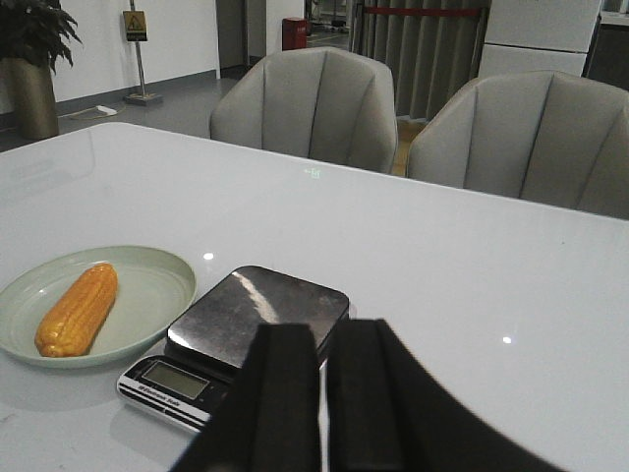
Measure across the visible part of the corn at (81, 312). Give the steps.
True size ≈ 4.3 cm
Opposite edges: (59, 300), (101, 323)
Size in pixels = √((101 − 59)² + (323 − 300)²) = 48 px
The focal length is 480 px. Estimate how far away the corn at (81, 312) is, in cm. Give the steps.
Distance from the camera = focal length × true size / size in pixels = 480 × 4.3 / 48 = 43.0 cm
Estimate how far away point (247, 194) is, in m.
0.807
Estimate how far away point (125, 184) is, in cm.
82.2
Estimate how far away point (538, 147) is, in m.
1.063
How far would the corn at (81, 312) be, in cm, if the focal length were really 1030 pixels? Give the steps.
Distance from the camera = focal length × true size / size in pixels = 1030 × 4.3 / 48 = 92.3 cm
